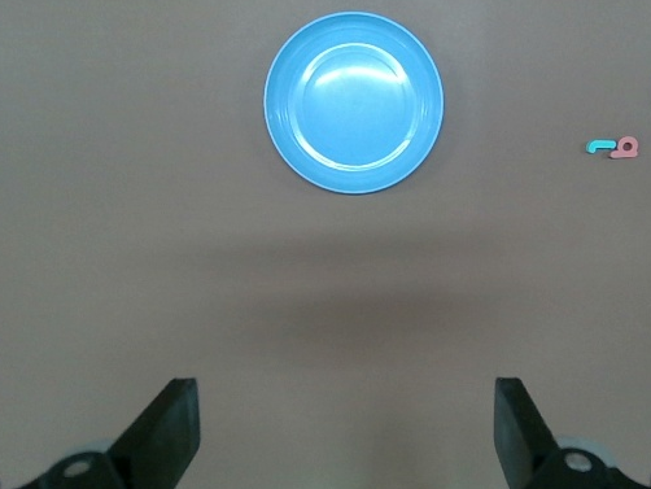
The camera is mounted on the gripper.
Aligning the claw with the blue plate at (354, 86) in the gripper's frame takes 1.9 centimeters left and 15.4 centimeters up.
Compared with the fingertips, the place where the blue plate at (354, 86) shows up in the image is higher.
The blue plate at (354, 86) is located 44.8 centimeters from the end effector's fingertips.
